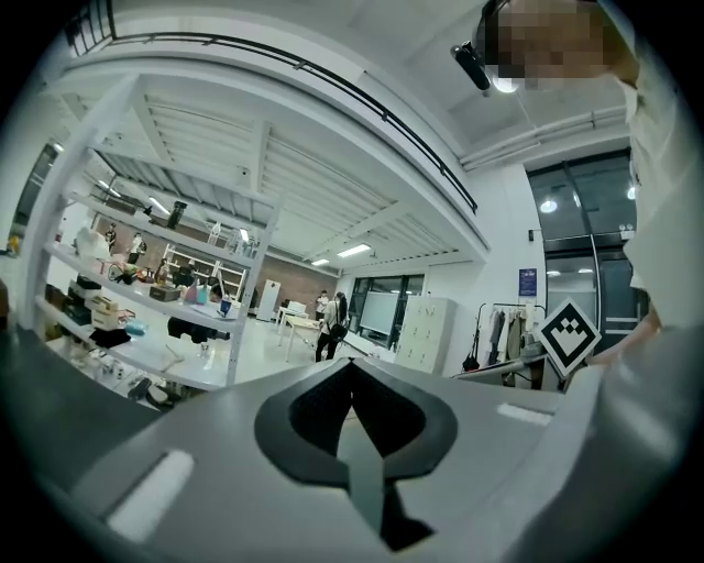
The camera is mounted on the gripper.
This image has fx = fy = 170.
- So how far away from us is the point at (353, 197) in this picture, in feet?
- Depth: 7.9 ft.
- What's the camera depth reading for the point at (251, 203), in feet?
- That's 3.5 ft.
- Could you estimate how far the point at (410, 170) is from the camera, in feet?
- It's roughly 5.2 ft from the lens.
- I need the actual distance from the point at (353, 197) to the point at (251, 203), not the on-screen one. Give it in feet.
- 5.6 ft or so.
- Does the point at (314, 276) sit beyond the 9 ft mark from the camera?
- yes
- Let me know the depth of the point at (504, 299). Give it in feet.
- Estimated at 7.4 ft.
